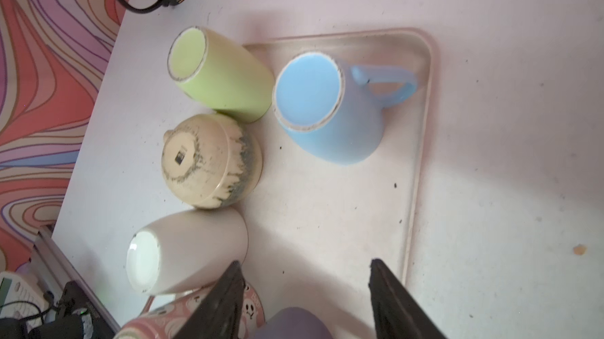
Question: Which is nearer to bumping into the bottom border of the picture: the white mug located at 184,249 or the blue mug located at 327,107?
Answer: the white mug

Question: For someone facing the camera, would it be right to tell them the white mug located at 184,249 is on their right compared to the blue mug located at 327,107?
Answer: yes

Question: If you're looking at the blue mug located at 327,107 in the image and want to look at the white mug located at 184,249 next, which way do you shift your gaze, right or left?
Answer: left

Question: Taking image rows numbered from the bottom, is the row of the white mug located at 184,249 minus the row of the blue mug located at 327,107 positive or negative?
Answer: negative

